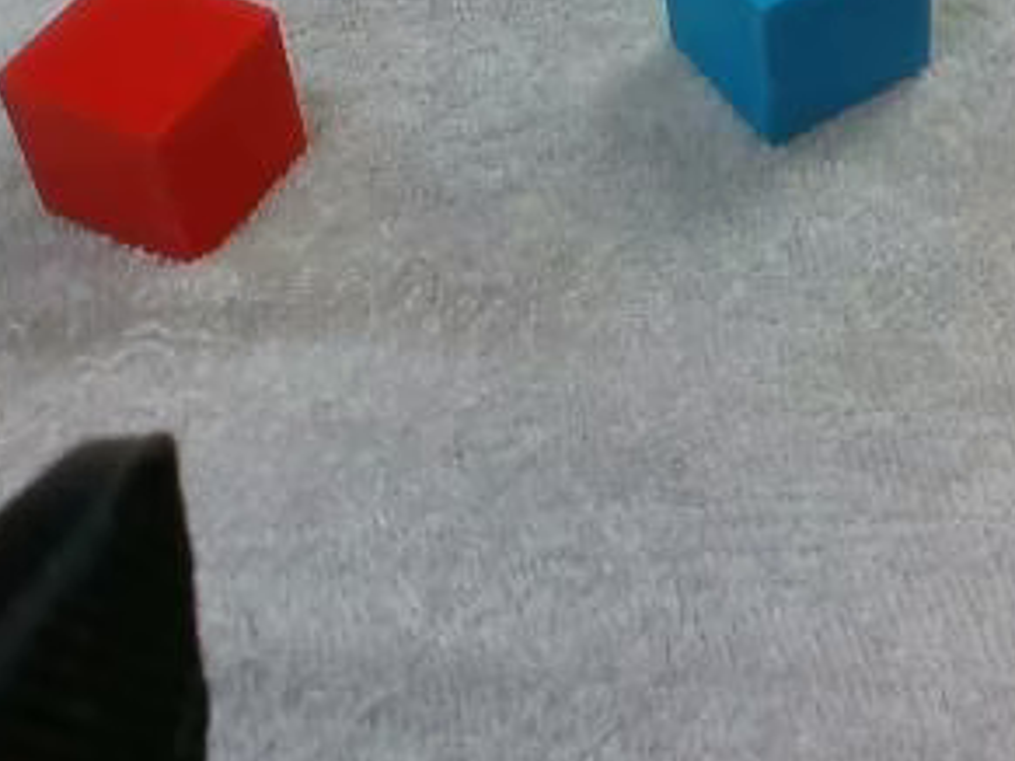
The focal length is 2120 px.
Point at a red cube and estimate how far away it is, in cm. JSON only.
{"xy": [151, 102], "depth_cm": 39.3}
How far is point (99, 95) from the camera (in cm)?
39.5
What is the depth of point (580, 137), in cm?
42.9
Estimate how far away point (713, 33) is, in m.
0.421
